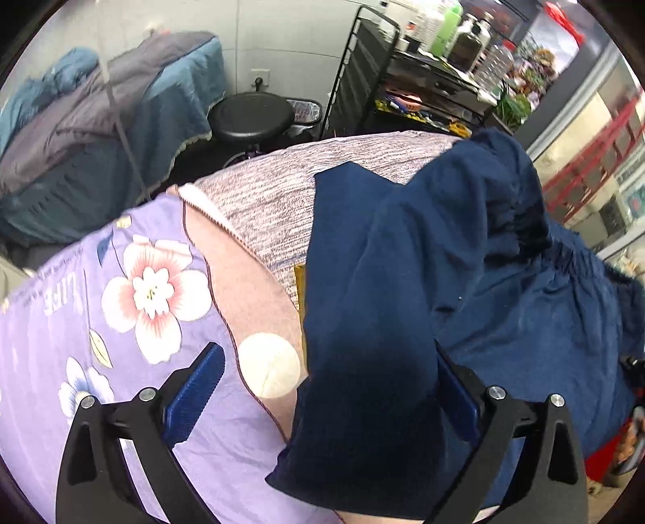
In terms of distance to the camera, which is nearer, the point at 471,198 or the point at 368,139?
the point at 471,198

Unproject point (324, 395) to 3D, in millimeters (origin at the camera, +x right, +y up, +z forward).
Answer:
(1, -53, 97)

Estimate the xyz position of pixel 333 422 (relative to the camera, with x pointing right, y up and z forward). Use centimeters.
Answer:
(0.5, -6.4, 9.1)

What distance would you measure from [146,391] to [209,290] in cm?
21.6

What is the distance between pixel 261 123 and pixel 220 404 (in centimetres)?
80.3

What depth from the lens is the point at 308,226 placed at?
30.7cm

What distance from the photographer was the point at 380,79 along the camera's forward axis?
0.44m

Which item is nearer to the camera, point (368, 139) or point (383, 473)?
point (383, 473)

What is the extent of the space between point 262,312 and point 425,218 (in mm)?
203

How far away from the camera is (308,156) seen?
1.109 ft

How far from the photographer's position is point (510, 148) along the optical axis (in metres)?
0.10

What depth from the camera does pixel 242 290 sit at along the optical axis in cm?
27.1

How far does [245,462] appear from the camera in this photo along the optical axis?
205 mm

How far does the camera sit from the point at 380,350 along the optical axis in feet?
0.32

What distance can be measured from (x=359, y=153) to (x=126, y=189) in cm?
68.7

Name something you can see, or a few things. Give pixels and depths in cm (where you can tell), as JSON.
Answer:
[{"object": "black stool", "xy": [252, 115], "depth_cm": 71.5}, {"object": "purple floral sheet", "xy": [100, 323]}, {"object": "heathered pink-grey cover", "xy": [274, 194], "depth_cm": 31.5}, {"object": "large navy blue garment", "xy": [463, 282], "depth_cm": 12.1}]

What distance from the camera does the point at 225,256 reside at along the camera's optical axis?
11.06 inches

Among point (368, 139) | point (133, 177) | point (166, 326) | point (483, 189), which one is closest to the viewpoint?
point (483, 189)
